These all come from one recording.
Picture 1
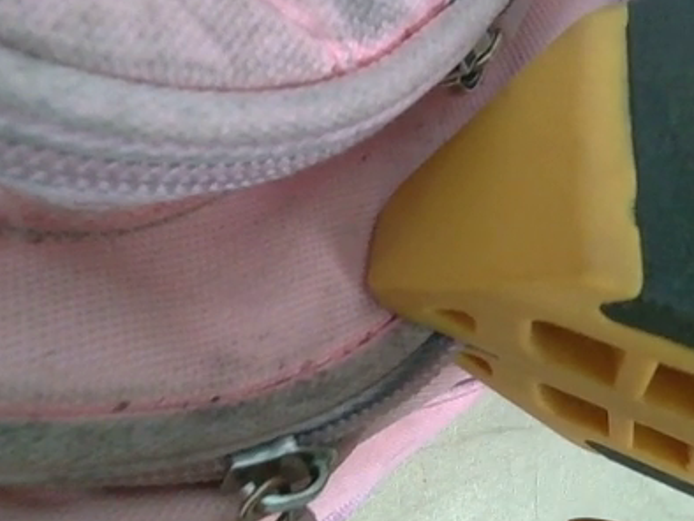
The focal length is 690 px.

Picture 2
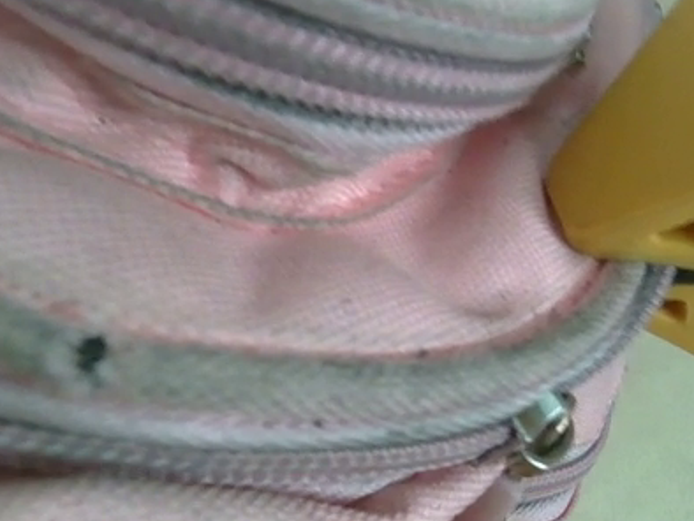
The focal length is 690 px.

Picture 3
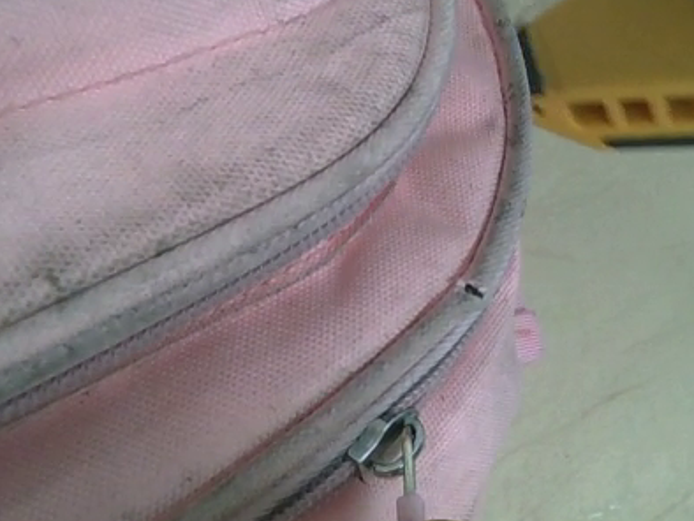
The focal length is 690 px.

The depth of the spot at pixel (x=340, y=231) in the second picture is 69 millimetres.
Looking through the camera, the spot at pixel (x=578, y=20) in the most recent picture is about 177 millimetres away.
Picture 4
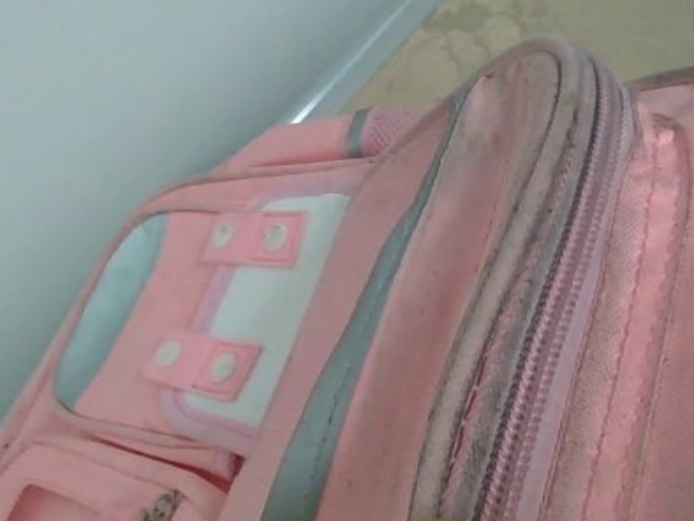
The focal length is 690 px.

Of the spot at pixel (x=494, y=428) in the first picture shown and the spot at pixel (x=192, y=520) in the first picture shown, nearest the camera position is the spot at pixel (x=192, y=520) in the first picture shown.
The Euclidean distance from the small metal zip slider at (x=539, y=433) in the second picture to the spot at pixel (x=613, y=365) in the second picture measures 16 millimetres.
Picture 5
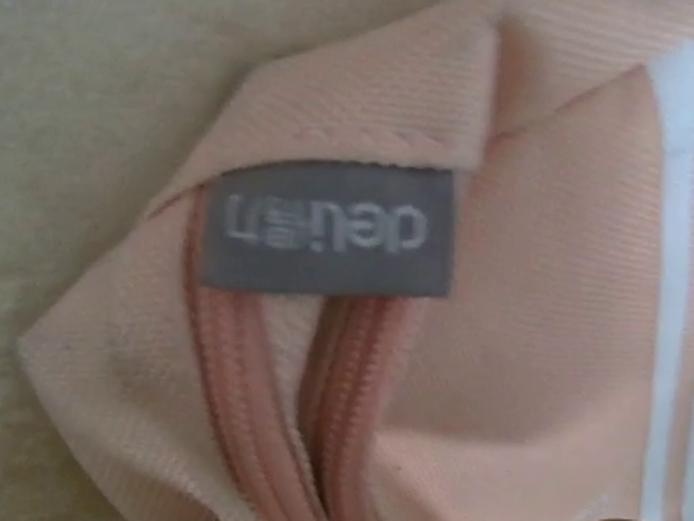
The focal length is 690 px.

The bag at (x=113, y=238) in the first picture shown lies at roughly 75 millimetres from the camera.
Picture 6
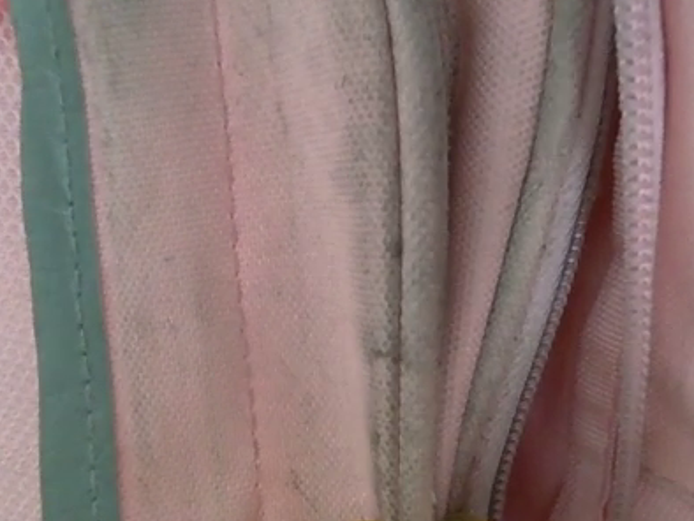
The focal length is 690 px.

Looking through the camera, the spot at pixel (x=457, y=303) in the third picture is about 117 millimetres away.
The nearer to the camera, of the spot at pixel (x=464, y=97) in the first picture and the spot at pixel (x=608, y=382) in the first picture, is the spot at pixel (x=608, y=382) in the first picture.
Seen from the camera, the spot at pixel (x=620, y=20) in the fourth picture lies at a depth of 399 millimetres.
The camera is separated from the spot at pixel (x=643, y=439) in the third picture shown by 233 millimetres.
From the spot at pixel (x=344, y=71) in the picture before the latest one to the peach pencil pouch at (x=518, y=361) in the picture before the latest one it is 56 millimetres.
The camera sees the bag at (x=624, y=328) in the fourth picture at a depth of 117 millimetres.
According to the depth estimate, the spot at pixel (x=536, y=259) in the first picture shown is 62 millimetres from the camera.
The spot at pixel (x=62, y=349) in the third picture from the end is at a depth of 360 millimetres.
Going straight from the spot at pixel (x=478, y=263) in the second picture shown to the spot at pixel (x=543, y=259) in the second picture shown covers 9 millimetres.
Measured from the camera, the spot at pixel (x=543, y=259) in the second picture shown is 76 millimetres away.
